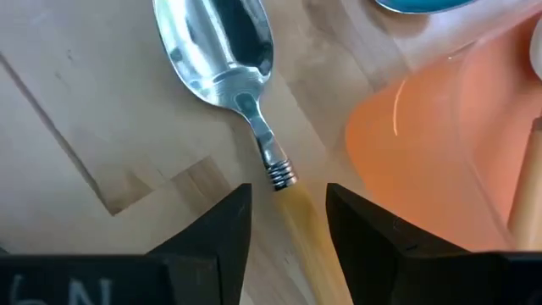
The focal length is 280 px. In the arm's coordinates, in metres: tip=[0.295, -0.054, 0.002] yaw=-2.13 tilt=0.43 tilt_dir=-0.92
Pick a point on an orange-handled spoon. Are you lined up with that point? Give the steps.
Orange-handled spoon: at (246, 85)
Spot straight below the gripper: (290, 193)
Offset right in the picture: about -0.020 m
Offset up in the picture: about 0.044 m
Picture right, in the arm's axes = (cos(yaw), sin(yaw)) = (cos(-2.13), sin(-2.13)) = (-0.531, -0.848)
Picture up, in the arm's axes = (-sin(yaw), cos(yaw)) = (0.848, -0.531)
Move = offset right * picture right + offset up * picture up = -0.020 * (-0.531, -0.848) + 0.044 * (0.848, -0.531) = (0.048, -0.006) m
Target = tip + move = (0.295, -0.054) + (0.048, -0.006) = (0.343, -0.060) m
Length of the move = sqrt(0.048^2 + (-0.006)^2) = 0.048 m
Lined up (within 0.02 m)? 0.048 >= 0.02, so no
